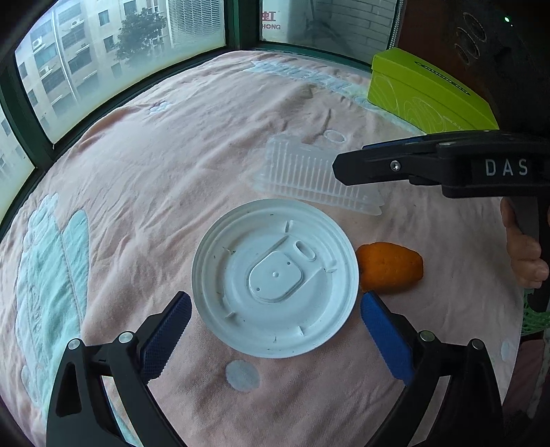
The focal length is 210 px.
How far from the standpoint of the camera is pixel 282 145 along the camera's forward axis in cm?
12.7

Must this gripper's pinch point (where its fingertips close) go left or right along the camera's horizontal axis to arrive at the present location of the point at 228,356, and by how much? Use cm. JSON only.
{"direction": "left", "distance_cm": 2.7}

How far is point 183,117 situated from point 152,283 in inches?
8.68

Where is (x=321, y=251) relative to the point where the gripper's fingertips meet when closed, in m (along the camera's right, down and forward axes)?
(0.031, -0.023, 0.004)

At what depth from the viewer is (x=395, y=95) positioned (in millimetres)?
225

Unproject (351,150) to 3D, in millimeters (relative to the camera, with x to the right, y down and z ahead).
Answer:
(80, -87, 197)

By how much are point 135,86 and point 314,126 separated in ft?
1.434

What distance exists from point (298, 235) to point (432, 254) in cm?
11.6

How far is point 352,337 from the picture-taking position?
0.113m

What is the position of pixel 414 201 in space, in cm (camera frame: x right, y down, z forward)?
(13.1, -3.1, 16.5)

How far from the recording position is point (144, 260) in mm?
134

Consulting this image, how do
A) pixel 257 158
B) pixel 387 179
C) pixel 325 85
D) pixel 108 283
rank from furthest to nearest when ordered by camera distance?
pixel 325 85
pixel 257 158
pixel 108 283
pixel 387 179

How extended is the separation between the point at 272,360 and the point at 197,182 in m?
0.149

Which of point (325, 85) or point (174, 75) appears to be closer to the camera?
point (325, 85)

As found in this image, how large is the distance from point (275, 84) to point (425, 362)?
1.225ft

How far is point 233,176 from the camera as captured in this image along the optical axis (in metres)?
0.175

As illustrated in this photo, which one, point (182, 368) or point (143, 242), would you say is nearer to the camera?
point (182, 368)

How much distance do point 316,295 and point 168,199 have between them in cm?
13.9

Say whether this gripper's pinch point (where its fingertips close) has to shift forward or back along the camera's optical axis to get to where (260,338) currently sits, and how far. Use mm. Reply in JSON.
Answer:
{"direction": "back", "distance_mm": 20}

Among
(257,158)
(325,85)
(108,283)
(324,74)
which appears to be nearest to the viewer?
(108,283)

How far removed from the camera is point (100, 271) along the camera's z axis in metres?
0.128

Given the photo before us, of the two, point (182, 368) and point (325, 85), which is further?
point (325, 85)

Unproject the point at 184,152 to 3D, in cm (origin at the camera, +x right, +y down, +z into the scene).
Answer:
(-9.2, -8.4, 19.3)

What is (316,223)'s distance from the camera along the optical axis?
0.428 feet

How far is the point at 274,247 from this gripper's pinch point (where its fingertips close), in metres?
0.028

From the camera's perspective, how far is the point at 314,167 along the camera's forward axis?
0.125m

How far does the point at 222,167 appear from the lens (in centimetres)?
18.0
